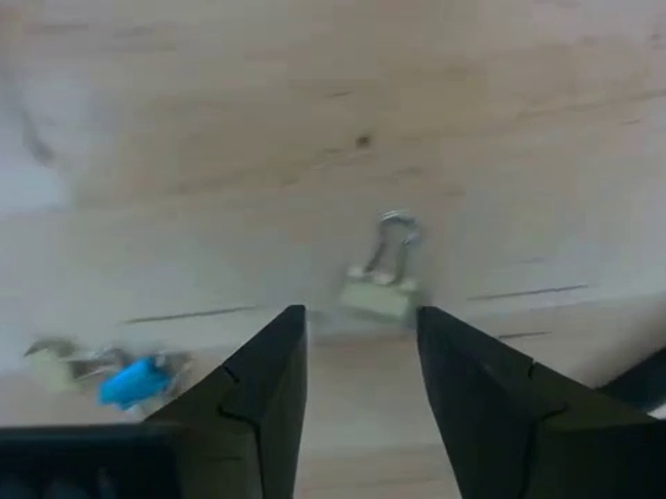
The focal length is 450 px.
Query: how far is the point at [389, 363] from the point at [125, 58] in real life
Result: about 9.2 centimeters
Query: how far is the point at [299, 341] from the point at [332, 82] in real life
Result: about 4.9 centimeters
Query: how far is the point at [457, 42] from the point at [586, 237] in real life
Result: about 5.0 centimeters
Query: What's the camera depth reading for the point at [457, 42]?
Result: about 8.0 centimeters
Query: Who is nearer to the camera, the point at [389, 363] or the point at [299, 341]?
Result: the point at [299, 341]
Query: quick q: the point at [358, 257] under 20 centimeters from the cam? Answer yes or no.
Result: yes
